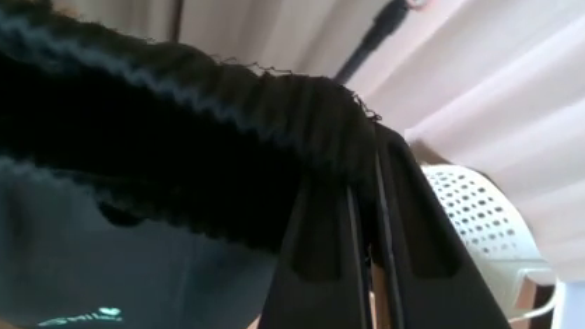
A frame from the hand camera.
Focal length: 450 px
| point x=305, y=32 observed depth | 100.6 cm. |
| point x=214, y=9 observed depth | 101.3 cm. |
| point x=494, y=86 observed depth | 86.2 cm. |
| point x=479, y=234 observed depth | 129.1 cm. |
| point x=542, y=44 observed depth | 71.0 cm. |
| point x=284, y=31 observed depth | 96.4 cm. |
